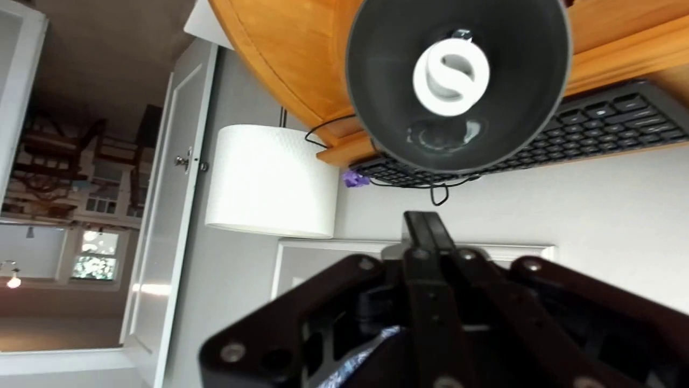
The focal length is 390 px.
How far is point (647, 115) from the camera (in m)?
0.35
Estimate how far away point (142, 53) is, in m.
3.03
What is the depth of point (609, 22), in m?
0.34
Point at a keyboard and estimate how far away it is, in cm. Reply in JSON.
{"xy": [598, 126], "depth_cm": 39.1}
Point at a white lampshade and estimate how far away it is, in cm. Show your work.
Location: (274, 180)
Endpoints: (212, 172), (338, 188)
Size in the image = √((338 - 212)² + (188 - 172)²) = 127 px
True size ≈ 29.9 cm
Distance from the camera = focal length × true size / size in the image = 390 × 29.9 / 127 = 91.8 cm
